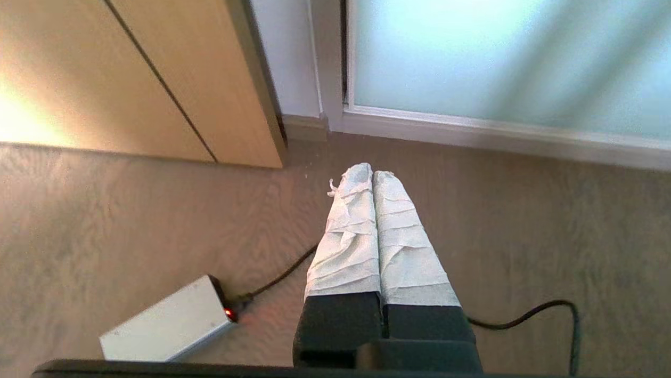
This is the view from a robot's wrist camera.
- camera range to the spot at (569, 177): 29.8 inches.
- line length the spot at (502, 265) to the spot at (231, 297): 21.2 inches.
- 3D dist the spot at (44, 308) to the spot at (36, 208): 9.2 inches.
